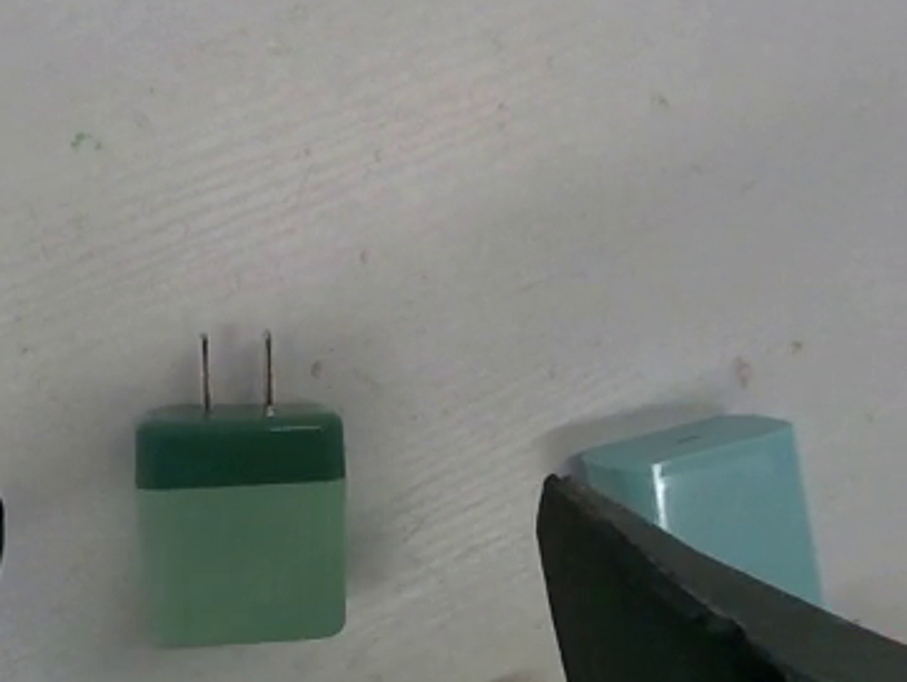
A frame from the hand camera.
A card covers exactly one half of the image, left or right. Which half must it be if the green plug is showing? right
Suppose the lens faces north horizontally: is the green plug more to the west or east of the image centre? west
